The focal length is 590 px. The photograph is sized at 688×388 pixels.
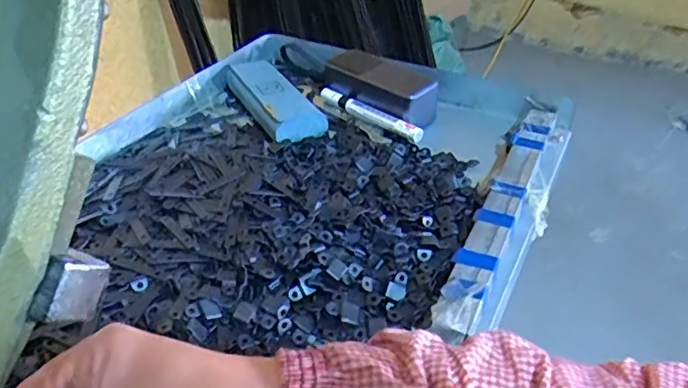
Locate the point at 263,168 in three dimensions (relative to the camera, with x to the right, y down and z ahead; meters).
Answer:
(-0.075, -0.024, 0.555)

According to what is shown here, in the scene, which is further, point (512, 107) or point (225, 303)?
point (512, 107)

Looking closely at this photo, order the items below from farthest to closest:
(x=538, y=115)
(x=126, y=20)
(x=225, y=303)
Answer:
(x=126, y=20), (x=538, y=115), (x=225, y=303)

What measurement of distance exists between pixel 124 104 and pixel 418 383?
1356mm

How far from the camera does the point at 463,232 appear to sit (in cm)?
48.9

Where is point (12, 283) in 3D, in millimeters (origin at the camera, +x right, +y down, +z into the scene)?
(-102, 28, 183)

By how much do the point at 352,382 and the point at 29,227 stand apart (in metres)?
0.17

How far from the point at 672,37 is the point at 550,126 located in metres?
2.11

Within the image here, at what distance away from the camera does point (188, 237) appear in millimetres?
468

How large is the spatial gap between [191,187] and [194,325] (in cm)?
16.1

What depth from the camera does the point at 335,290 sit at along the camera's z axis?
434mm

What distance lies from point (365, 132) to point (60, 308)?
46.8 cm

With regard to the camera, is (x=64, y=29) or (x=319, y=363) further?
(x=319, y=363)

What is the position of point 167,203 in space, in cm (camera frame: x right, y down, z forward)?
(-15.2, 0.9, 50.8)

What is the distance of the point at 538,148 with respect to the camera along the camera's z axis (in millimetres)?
580

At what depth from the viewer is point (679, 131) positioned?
212.0 centimetres

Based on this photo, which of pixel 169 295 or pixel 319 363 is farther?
pixel 169 295

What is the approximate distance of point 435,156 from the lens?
59.7 cm

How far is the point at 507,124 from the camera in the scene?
65.6cm

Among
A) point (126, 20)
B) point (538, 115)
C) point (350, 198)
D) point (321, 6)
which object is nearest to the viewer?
point (350, 198)

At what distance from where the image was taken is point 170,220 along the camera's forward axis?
488 millimetres

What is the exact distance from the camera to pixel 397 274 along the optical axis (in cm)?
44.3

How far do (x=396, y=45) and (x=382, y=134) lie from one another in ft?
4.34
